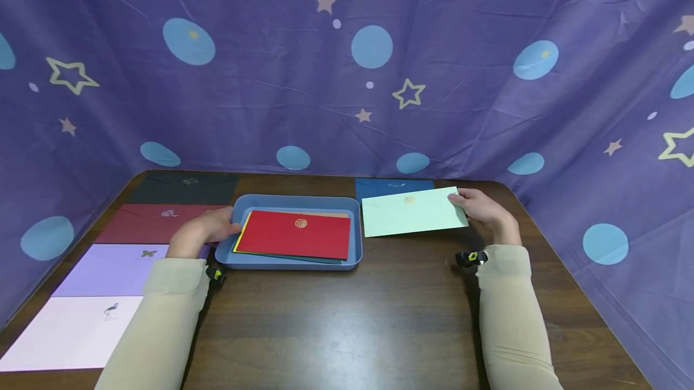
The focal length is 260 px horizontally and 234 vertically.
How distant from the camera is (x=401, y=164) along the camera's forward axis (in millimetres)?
680

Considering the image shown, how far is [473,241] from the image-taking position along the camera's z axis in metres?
0.589

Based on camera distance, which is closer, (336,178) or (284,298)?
(284,298)

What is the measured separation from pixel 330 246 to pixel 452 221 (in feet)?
0.875

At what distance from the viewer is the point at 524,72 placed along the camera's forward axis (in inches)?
20.03

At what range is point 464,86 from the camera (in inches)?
20.28

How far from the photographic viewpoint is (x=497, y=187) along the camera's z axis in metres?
0.770

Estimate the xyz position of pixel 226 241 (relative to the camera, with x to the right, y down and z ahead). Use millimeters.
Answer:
(-243, 98, 493)

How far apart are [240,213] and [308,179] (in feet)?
0.711

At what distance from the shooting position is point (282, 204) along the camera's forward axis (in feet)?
1.905

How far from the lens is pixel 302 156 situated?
2.151ft

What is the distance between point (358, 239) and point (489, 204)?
27.1 cm

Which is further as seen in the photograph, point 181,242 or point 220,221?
point 220,221

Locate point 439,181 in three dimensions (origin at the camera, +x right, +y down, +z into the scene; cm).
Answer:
(26.2, -4.7, 79.6)

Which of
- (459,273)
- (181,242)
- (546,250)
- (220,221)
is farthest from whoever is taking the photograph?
(546,250)

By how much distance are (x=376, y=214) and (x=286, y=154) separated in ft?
0.919

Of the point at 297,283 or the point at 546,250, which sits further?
the point at 546,250

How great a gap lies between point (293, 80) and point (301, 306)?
46.6cm

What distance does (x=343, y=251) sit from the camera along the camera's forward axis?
52.6 cm

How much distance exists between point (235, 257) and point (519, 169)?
739 millimetres

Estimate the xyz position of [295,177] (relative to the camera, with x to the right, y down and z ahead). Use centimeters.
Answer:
(-16.1, -5.4, 70.4)

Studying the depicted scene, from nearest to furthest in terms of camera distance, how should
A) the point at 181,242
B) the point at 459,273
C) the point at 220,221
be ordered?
the point at 181,242 < the point at 220,221 < the point at 459,273

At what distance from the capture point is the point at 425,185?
0.730 metres
